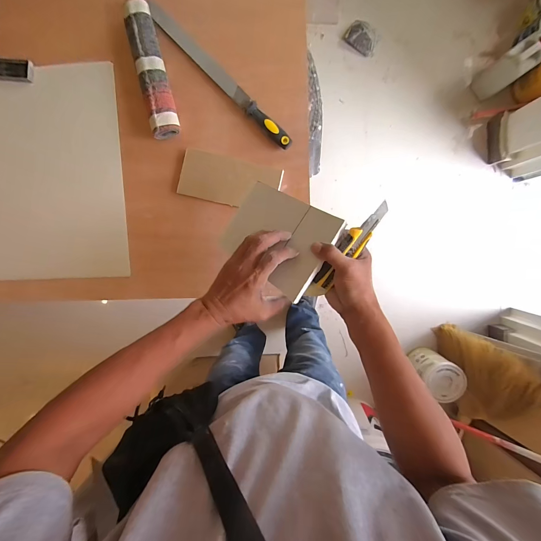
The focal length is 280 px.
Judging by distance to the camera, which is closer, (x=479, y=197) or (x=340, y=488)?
(x=340, y=488)

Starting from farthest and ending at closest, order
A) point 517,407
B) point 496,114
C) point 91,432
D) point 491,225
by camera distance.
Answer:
1. point 491,225
2. point 496,114
3. point 517,407
4. point 91,432

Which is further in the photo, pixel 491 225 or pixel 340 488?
pixel 491 225

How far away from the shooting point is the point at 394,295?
66.70 inches

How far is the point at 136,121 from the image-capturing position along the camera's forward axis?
0.598 metres

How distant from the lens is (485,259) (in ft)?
4.762

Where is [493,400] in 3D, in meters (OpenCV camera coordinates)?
(0.925, 0.539, 1.156)

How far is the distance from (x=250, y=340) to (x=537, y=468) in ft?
3.751

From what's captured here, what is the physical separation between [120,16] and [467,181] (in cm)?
156.6

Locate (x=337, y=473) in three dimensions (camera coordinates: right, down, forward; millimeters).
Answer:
(66, 199, 273)

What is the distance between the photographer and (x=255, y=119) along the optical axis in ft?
1.866

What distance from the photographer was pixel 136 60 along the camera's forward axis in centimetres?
55.0

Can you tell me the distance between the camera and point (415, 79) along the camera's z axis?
4.446ft

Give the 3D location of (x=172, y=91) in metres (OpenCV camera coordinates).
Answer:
(-0.203, -0.372, 0.579)

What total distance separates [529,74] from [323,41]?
919 mm

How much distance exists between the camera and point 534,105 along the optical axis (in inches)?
43.96

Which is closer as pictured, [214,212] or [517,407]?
[214,212]

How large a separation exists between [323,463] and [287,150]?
20.93 inches

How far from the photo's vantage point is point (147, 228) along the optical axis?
0.616 meters

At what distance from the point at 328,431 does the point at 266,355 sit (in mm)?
1117

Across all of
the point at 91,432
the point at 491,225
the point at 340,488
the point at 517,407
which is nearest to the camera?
the point at 340,488

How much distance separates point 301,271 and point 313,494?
0.872 ft

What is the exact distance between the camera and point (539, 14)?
1.215 m
